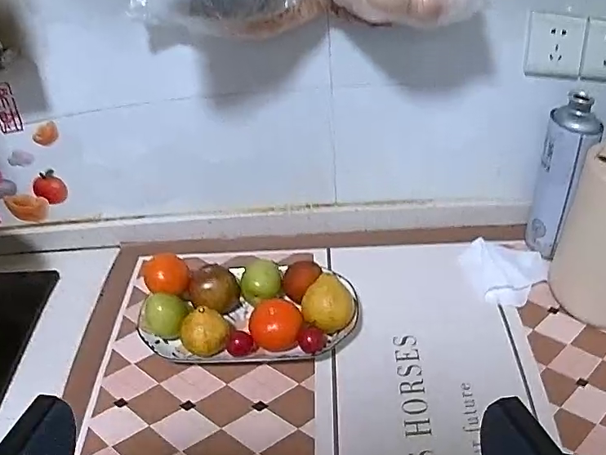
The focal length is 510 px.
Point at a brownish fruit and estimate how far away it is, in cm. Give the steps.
Location: (215, 287)
Edge pixels: (190, 281), (239, 294)
Size in the image = √((239 - 190)² + (294 - 281)²) = 51 px
True size ≈ 6.3 cm
Depth = focal length × true size / size in the image = 510 × 6.3 / 51 = 63.0 cm
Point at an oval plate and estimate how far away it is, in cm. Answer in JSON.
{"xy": [315, 355], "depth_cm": 57.1}
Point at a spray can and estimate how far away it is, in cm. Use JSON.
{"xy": [562, 177], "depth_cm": 59.7}
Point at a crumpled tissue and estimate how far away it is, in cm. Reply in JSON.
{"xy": [501, 271], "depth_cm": 65.6}
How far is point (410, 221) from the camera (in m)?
0.753
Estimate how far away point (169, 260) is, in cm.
64.3
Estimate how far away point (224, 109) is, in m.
0.656
